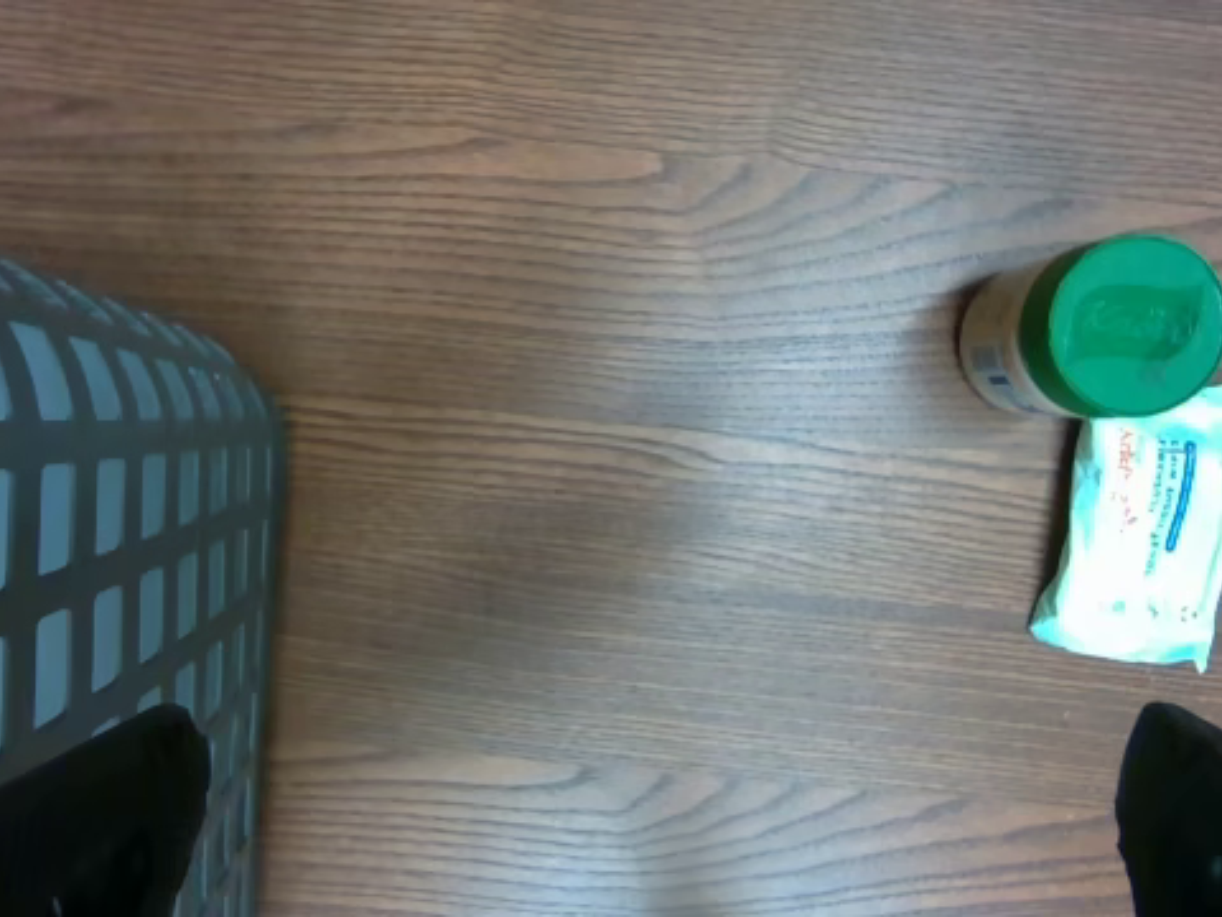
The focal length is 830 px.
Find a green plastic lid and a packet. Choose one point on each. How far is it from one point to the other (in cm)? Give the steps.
Green plastic lid: at (1126, 314), depth ≈ 29.1 cm
Packet: at (1164, 469), depth ≈ 35.3 cm
Difference in the image plane ≈ 7.7 cm
Depth difference = 35.3 − 29.1 = 6.2 cm
Straight-line distance = √(difference in the image plane² + depth difference²) = √(7.7² + 6.2²) = 9.9 cm
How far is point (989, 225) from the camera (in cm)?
37.3
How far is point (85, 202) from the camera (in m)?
0.372
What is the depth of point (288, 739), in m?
0.390
